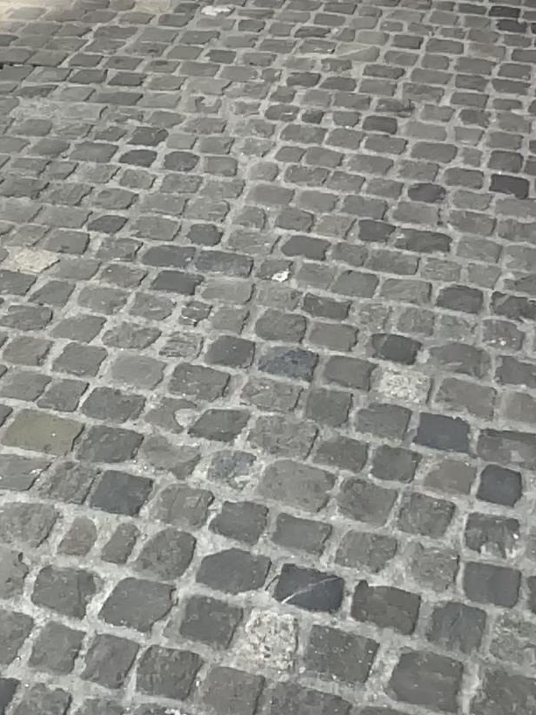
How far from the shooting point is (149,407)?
244cm

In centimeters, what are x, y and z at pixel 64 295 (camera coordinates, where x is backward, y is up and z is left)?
(-274, 12, 40)

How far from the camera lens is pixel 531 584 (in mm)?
2120

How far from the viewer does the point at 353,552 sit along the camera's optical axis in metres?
2.16

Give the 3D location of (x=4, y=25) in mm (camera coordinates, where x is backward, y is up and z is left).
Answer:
(-4001, 965, 766)

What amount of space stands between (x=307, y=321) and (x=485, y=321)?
13.5 inches

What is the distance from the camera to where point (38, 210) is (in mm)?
3042

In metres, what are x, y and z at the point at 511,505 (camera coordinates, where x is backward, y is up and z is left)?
(-2.26, -0.24, -0.39)

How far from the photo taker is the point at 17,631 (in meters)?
1.99

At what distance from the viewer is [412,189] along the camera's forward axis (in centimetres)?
315

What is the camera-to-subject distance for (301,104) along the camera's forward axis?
3520 millimetres

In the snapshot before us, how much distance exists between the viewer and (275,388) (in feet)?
8.18

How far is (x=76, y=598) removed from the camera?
80.6 inches
